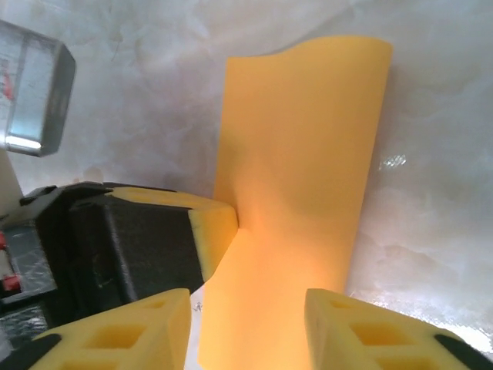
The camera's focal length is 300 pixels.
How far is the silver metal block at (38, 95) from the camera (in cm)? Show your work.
Physical span ~ 3.7 cm
Opposite edges: (38, 33), (38, 156)
Span in pixels = 156 - 33 = 123 px
Distance = focal length * physical span / span in pixels = 300 * 3.7 / 123 = 9.0 cm
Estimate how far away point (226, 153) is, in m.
0.161
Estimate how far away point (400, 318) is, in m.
0.069
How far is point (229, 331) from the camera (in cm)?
17.5
